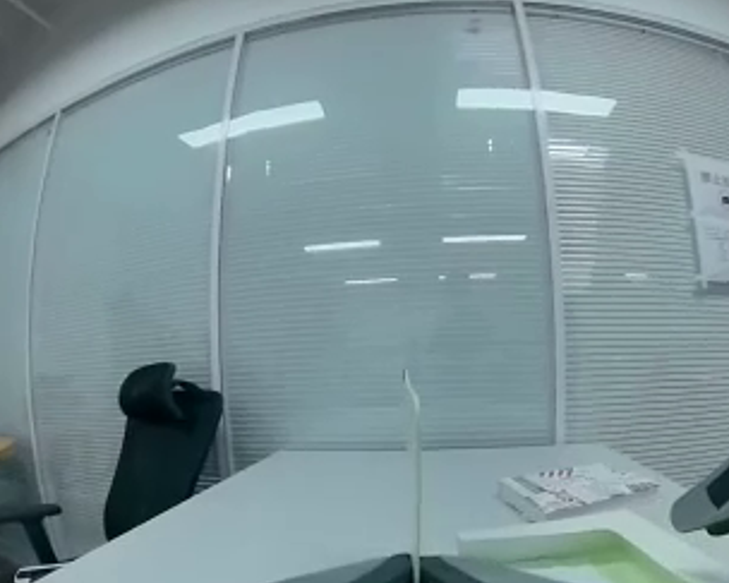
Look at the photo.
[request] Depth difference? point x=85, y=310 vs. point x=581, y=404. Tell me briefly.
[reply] It's 40.9cm deeper.
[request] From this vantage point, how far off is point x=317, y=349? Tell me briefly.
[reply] That's 111.6cm.
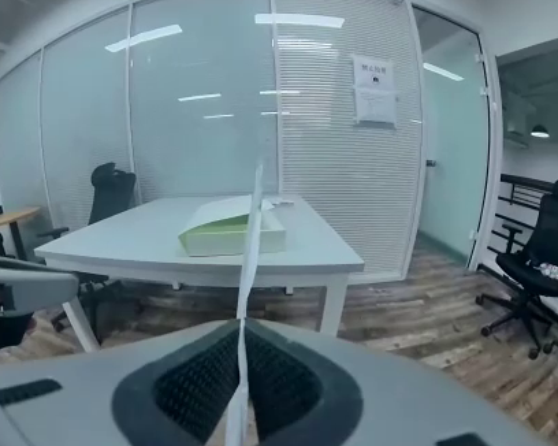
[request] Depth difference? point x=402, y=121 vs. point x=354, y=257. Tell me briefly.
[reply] It's 89.1cm deeper.
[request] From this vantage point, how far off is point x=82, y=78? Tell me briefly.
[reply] That's 100.3cm.
